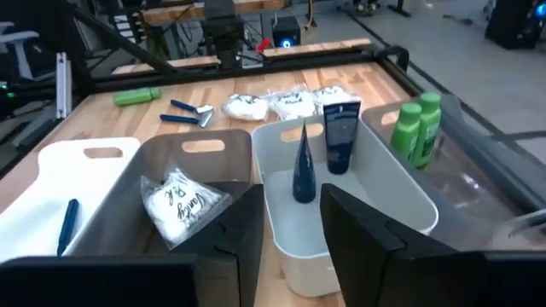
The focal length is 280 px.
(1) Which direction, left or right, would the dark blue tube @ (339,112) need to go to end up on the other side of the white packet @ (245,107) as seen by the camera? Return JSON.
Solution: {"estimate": "left"}
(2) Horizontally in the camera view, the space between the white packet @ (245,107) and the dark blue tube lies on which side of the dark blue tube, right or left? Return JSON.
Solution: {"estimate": "left"}
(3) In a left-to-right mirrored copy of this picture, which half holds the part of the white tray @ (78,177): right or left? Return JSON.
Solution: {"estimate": "right"}
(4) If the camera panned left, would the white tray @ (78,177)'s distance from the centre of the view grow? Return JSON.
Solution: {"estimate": "no"}
